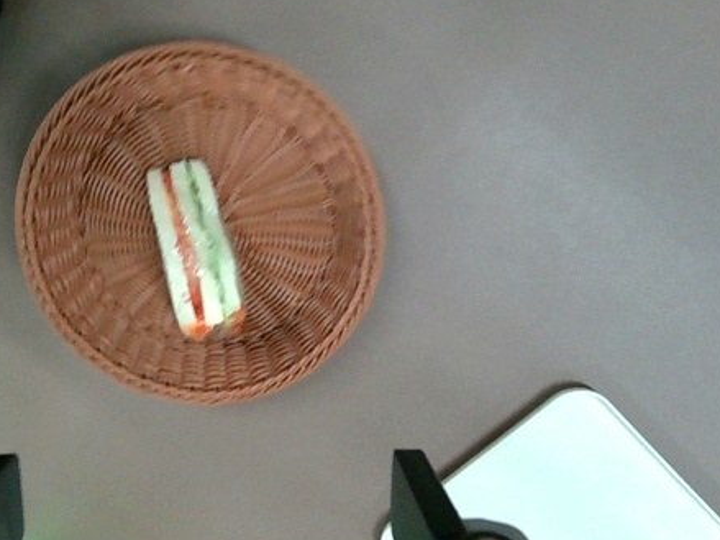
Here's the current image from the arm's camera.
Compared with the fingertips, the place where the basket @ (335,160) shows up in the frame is higher.
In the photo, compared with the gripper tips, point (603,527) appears lower.
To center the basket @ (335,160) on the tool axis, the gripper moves 5 cm to the right and 7 cm up.
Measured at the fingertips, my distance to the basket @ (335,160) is 37 cm.
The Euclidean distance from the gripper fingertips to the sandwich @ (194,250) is 32 cm.
